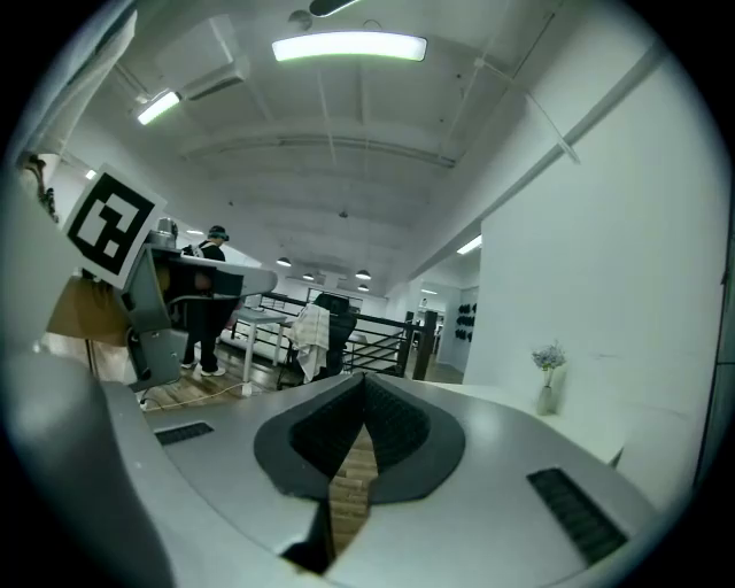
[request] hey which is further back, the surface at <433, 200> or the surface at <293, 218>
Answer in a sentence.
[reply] When the surface at <433, 200> and the surface at <293, 218> are compared by camera distance, the farther is the surface at <293, 218>.
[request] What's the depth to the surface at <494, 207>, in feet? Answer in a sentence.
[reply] Measured from the camera, the surface at <494, 207> is 4 feet away.
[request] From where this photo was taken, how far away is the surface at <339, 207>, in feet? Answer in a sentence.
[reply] The camera is separated from the surface at <339, 207> by 13 feet.
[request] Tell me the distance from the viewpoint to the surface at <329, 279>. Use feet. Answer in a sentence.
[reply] The estimated depth of the surface at <329, 279> from the camera is 17 feet.
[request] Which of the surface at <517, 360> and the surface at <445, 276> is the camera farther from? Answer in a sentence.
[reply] Checking the surface at <517, 360> against the surface at <445, 276>, the farther from the camera turns out to be the surface at <445, 276>.
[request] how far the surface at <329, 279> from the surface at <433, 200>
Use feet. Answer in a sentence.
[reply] Between the surface at <329, 279> and the surface at <433, 200>, the distance is 12 feet.
